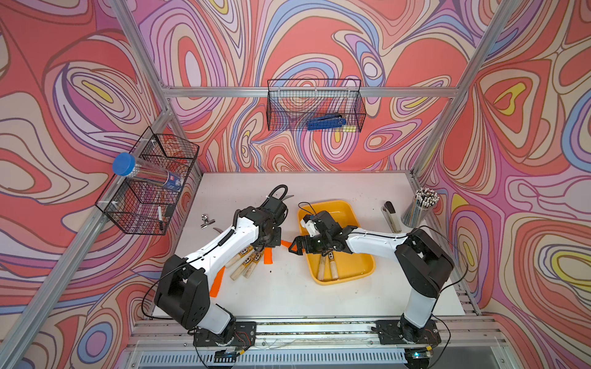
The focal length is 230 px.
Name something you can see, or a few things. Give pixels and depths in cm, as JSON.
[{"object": "clear bottle blue cap", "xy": [125, 164], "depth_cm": 63.4}, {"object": "blue tool in basket", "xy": [337, 120], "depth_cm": 88.1}, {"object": "cup of pencils", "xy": [424, 199], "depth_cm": 88.1}]
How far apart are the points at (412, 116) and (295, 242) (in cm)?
77.4
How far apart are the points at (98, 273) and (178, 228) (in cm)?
42.8
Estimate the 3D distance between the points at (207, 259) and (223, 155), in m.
0.816
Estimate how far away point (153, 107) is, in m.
0.882
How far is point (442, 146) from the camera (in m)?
1.045
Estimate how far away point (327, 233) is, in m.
0.724
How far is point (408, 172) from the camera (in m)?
1.267
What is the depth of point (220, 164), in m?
1.230
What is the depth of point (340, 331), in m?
0.766
